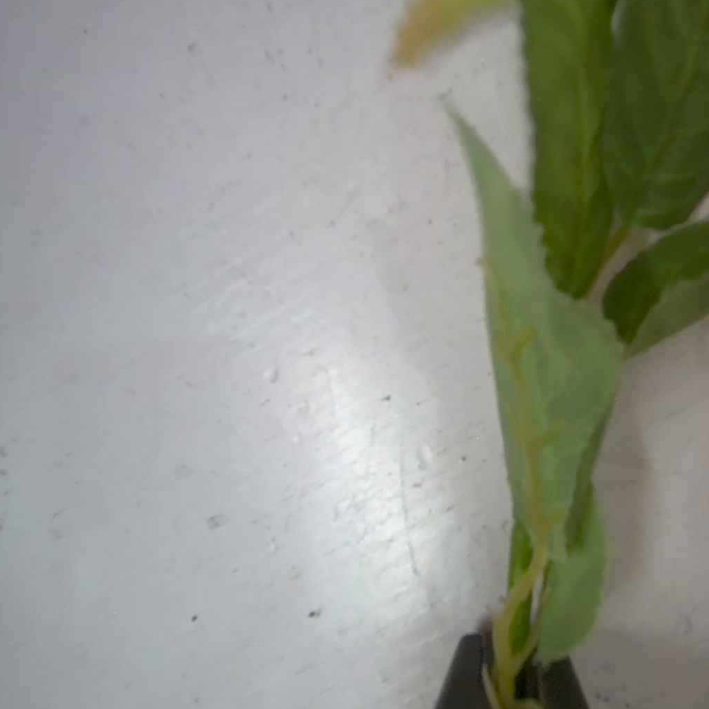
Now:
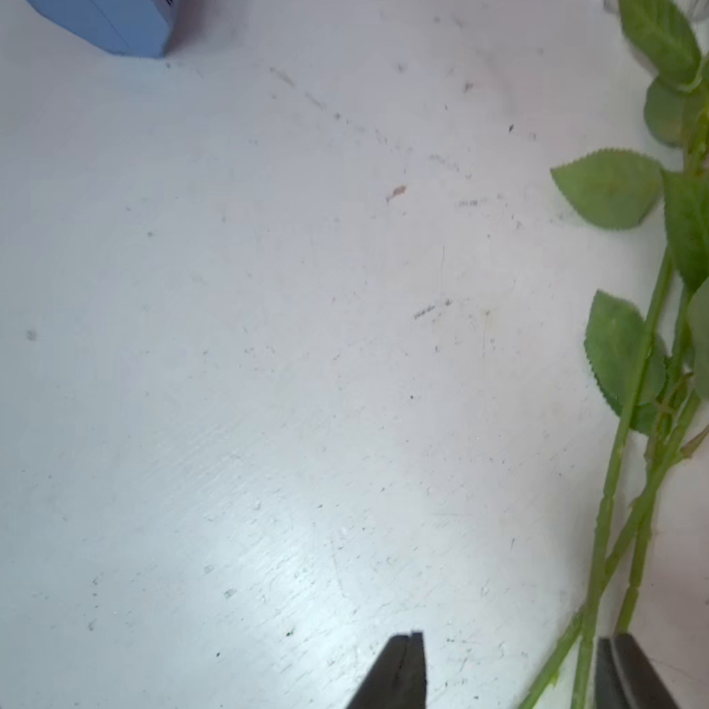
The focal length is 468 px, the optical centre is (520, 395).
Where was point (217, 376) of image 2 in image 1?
[208, 102]
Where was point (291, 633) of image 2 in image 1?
[318, 613]
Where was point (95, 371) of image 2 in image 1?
out of view
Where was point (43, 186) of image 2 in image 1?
out of view
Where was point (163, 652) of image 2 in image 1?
[110, 595]
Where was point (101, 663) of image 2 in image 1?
[15, 589]
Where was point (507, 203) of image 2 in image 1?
out of view
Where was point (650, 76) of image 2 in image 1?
out of view
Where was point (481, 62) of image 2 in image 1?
out of view
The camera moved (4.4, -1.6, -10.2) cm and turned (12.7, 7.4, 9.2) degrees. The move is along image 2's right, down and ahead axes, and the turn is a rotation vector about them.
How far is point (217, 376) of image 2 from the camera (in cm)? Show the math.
Same point in image 1: (208, 102)
Lens distortion: small, but non-square pixels can throw off triangulation
Estimated depth ≈ 20.1 cm
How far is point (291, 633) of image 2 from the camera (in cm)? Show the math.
Same point in image 1: (318, 613)
Lens distortion: small, but non-square pixels can throw off triangulation
Estimated depth ≈ 18.5 cm
